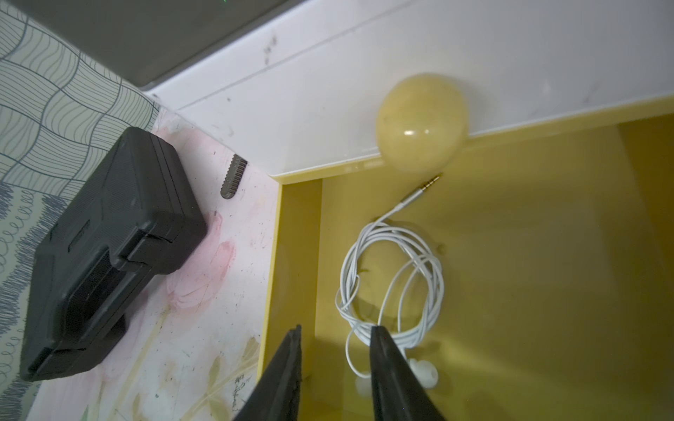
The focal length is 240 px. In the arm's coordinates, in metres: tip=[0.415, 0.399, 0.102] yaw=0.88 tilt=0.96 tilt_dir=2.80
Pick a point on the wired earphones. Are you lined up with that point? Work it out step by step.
Wired earphones: at (413, 337)
Going straight down, the gripper lands at: (384, 332)
Offset right in the picture ≈ 0.020 m
Offset up in the picture ≈ -0.001 m
Picture right, in the arm's axes = (cos(yaw), sin(yaw)) = (cos(0.88), sin(0.88)) = (0.637, 0.771)
Picture up, in the arm's axes = (-sin(yaw), cos(yaw)) = (-0.771, 0.637)
Move = offset right × picture right + offset up × picture up = 0.020 × (0.637, 0.771) + (-0.001) × (-0.771, 0.637) = (0.014, 0.015) m
New position = tip + move = (0.415, 0.399) + (0.014, 0.015) = (0.429, 0.414) m
Length of the move = √(0.014² + 0.015²) = 0.021 m
Lined up (within 0.02 m)? 0.021 ≥ 0.02, so no
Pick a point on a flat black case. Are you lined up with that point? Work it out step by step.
Flat black case: at (108, 251)
Going straight down, the gripper lands at: (384, 332)
Offset right in the picture ≈ -0.274 m
Offset up in the picture ≈ 0.065 m
Picture right, in the arm's axes = (cos(yaw), sin(yaw)) = (cos(0.88), sin(0.88)) = (0.637, 0.771)
Picture up, in the arm's axes = (-sin(yaw), cos(yaw)) = (-0.771, 0.637)
Move = offset right × picture right + offset up × picture up = -0.274 × (0.637, 0.771) + 0.065 × (-0.771, 0.637) = (-0.225, -0.170) m
New position = tip + move = (0.415, 0.399) + (-0.225, -0.170) = (0.190, 0.229) m
Length of the move = √((-0.225)² + (-0.170)²) = 0.282 m
Lined up (within 0.02 m)? 0.282 ≥ 0.02, so no
